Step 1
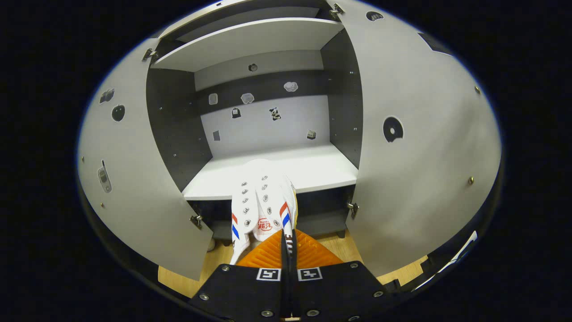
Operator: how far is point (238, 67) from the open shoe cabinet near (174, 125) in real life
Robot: 33.0 cm
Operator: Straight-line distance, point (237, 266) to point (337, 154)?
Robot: 45.9 cm
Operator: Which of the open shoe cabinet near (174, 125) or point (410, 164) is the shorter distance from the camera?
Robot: point (410, 164)
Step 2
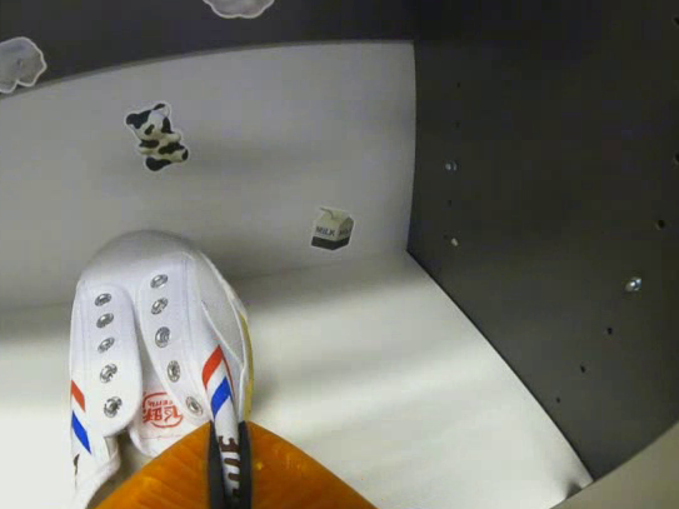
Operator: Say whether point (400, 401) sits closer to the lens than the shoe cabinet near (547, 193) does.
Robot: no
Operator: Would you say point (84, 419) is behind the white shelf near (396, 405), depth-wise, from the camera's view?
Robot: no
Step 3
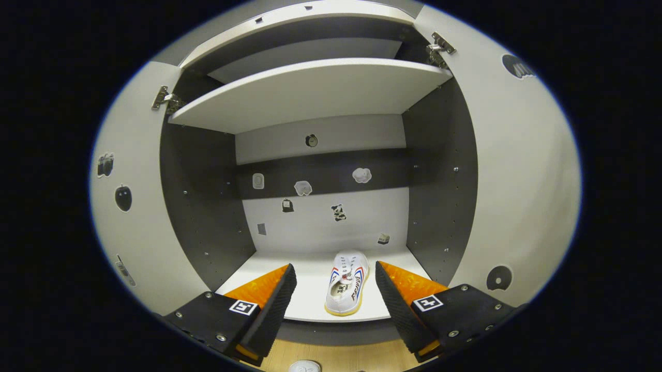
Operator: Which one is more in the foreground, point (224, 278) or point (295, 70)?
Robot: point (295, 70)
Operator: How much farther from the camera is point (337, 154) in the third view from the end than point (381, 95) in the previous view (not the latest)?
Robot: 16.7 cm
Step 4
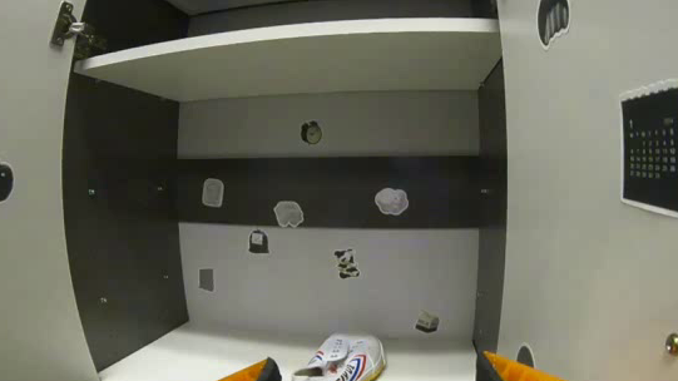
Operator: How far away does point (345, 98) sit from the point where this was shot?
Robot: 61.7 cm
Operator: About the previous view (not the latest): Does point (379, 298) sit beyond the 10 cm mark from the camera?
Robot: yes
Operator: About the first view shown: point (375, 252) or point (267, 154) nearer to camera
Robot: point (375, 252)
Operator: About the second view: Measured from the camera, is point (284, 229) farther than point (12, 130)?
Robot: yes
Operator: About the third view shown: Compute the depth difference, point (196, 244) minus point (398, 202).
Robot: -19.5 cm
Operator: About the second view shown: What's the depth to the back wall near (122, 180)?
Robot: 25.9 cm
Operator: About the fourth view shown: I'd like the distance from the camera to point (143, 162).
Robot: 57.8 cm
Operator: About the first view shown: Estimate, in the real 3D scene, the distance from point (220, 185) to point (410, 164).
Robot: 42.6 cm
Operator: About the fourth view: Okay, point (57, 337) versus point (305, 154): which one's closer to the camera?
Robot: point (57, 337)
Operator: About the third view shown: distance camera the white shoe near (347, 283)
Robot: 27.8 cm
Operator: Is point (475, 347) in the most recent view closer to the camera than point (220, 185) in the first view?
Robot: no
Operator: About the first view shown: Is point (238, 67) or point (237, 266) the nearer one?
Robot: point (237, 266)
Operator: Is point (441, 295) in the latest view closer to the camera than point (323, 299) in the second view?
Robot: no
